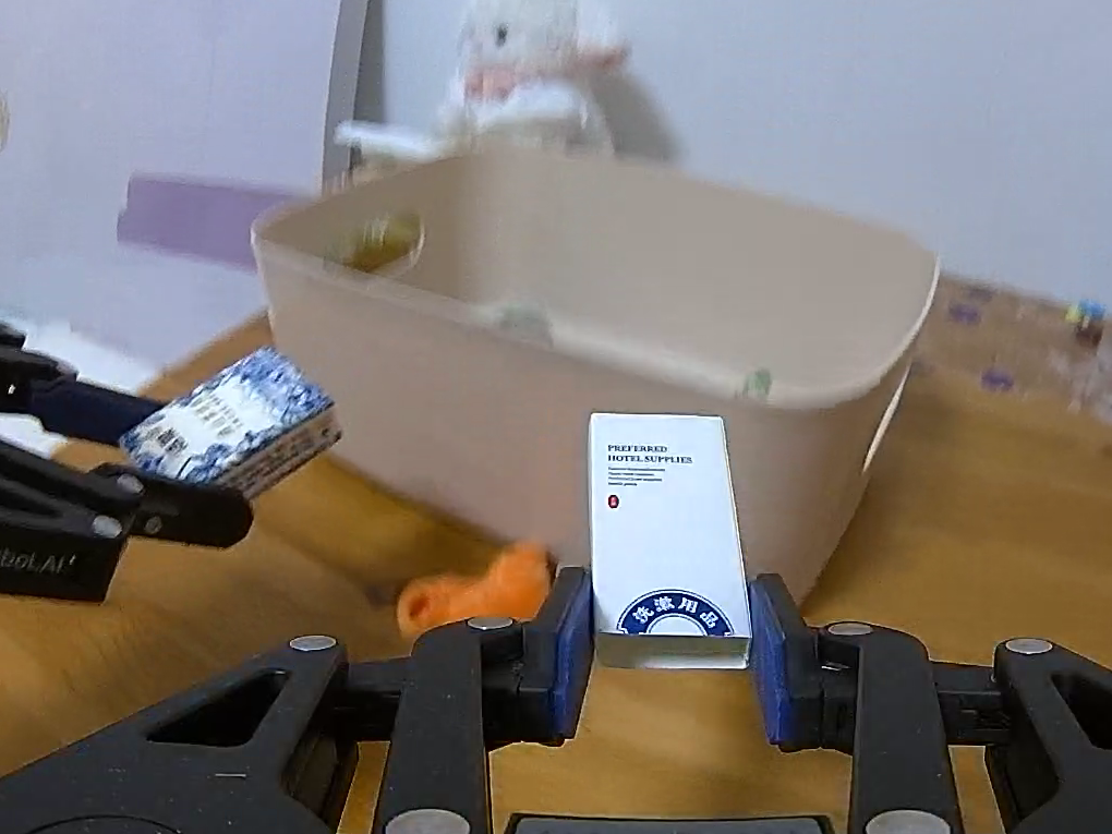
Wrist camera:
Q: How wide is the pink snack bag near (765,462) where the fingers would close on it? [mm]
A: not in frame
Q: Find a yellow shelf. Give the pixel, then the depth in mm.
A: not in view
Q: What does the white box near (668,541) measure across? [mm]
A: 28
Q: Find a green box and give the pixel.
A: can't see any green box
